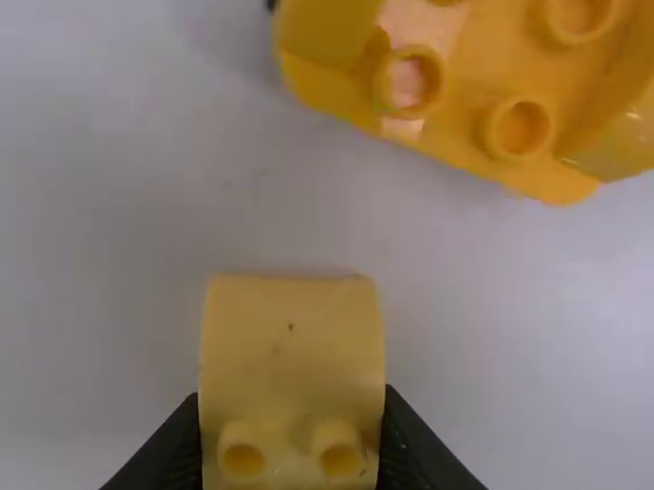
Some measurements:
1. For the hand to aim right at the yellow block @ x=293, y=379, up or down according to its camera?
Up
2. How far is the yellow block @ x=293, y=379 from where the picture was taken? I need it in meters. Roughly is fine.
0.07 metres
